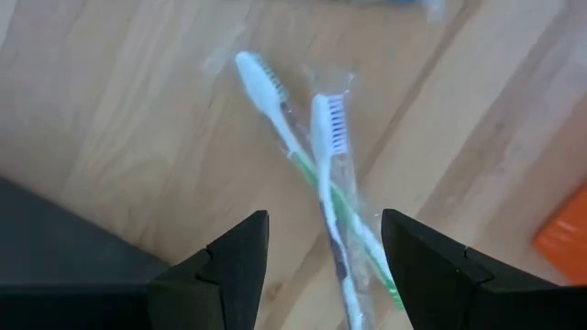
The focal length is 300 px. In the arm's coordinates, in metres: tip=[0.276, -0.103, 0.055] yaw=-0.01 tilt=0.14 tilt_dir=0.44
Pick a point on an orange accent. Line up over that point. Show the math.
Orange accent: at (561, 238)
Spot straight below the gripper: (302, 174)
Error right in the image ≈ 0.152 m
Error up in the image ≈ -0.041 m
Image right, in the arm's axes = (cos(yaw), sin(yaw)) = (cos(-0.01), sin(-0.01)) = (1.000, -0.010)
Image up, in the arm's axes = (-sin(yaw), cos(yaw)) = (0.010, 1.000)
Move = error right · image right + error up · image up = 0.152 · (1.000, -0.010) + (-0.041) · (0.010, 1.000) = (0.152, -0.043) m
New position = tip + move = (0.276, -0.103) + (0.152, -0.043) = (0.428, -0.146) m
Distance to move = √(0.152² + (-0.043)²) = 0.158 m
Lined up before moving (within 0.02 m)? 0.158 ≥ 0.02, so no
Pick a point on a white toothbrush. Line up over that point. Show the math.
White toothbrush: at (328, 125)
Spot straight below the gripper: (302, 174)
Error right in the image ≈ 0.011 m
Error up in the image ≈ 0.029 m
Image right, in the arm's axes = (cos(yaw), sin(yaw)) = (cos(-0.01), sin(-0.01)) = (1.000, -0.010)
Image up, in the arm's axes = (-sin(yaw), cos(yaw)) = (0.010, 1.000)
Move = error right · image right + error up · image up = 0.011 · (1.000, -0.010) + 0.029 · (0.010, 1.000) = (0.011, 0.029) m
New position = tip + move = (0.276, -0.103) + (0.011, 0.029) = (0.287, -0.074) m
Distance to move = √(0.011² + 0.029²) = 0.031 m
Lined up before moving (within 0.02 m)? 0.031 ≥ 0.02, so no
